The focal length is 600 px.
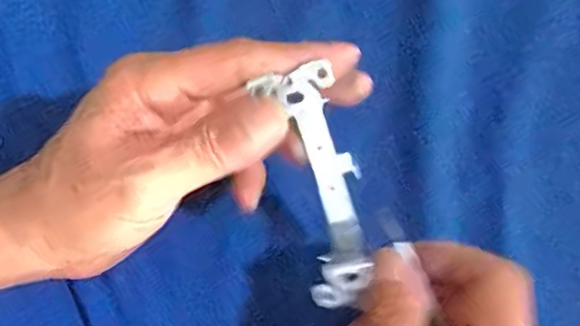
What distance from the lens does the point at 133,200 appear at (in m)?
0.218

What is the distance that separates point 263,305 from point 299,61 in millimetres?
139

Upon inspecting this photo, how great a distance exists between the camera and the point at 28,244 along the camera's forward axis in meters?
0.233

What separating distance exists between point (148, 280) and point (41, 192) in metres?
0.095

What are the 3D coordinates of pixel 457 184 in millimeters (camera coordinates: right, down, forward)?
(87, 11, 309)

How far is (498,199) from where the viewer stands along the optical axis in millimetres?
304

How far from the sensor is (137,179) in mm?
214

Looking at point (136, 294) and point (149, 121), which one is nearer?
point (149, 121)

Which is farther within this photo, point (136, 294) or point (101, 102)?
point (136, 294)

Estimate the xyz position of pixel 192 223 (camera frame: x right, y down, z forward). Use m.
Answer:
(-0.050, 0.031, 0.305)

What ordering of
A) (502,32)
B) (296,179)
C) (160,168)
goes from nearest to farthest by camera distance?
(160,168) < (296,179) < (502,32)

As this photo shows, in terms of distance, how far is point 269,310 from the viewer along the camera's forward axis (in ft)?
1.003

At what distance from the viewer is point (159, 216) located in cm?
22.7

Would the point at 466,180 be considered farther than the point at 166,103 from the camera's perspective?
Yes

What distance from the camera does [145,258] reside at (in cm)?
30.6

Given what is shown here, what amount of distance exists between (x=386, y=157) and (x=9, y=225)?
18.2 cm

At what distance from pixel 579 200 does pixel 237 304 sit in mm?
183

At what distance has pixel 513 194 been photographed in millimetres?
304

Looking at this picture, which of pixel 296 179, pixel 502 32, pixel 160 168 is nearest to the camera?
pixel 160 168

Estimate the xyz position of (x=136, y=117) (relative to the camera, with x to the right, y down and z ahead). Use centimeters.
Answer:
(-5.8, -1.7, 22.7)

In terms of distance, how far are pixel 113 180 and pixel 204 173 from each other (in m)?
0.033

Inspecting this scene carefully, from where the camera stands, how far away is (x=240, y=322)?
30.7 cm

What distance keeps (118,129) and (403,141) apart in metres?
0.157
